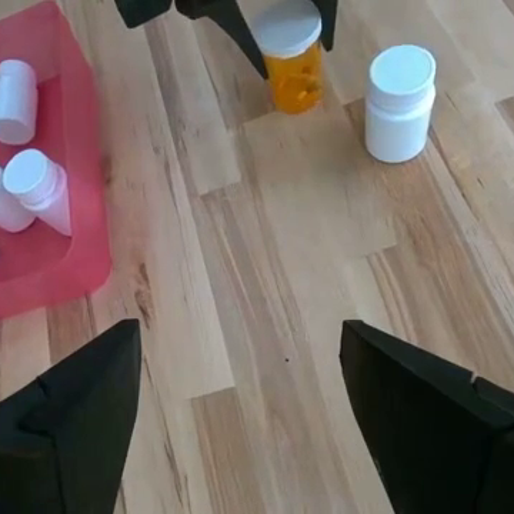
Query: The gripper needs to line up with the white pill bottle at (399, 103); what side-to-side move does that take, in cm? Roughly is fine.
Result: right: 10
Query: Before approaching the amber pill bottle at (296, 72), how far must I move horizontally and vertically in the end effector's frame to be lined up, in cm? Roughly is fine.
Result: right: 5, up: 6
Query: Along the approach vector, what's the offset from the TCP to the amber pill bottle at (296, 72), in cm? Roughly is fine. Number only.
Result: 24
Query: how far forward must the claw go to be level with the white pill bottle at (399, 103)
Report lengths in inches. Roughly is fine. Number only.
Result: 7
